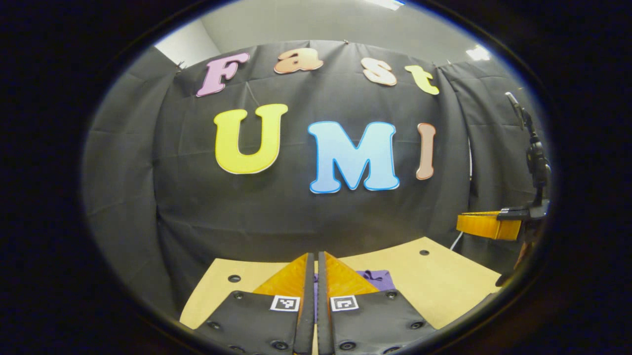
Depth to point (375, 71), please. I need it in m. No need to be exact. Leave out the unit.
0.62

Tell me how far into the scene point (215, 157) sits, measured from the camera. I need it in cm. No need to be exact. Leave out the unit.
63

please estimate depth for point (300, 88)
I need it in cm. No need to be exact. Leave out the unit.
64

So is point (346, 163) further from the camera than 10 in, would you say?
yes

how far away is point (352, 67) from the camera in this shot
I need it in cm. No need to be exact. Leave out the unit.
62

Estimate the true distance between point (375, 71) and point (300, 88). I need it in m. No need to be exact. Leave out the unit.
0.44

